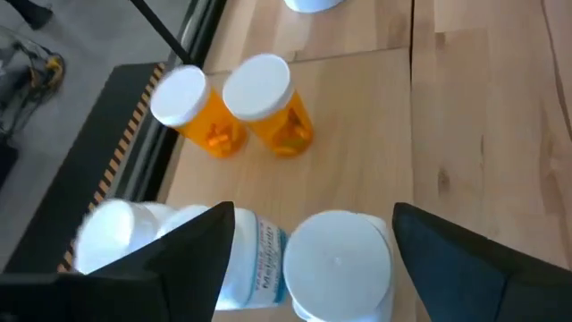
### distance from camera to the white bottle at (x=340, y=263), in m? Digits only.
0.103

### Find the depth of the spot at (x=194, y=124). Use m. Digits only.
0.201

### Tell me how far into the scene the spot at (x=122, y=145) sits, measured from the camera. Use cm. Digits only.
170.3

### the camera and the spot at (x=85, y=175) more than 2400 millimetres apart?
Nope.

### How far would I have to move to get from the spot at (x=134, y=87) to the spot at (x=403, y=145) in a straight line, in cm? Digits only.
209.2

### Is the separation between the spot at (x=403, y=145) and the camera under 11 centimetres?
Nope.

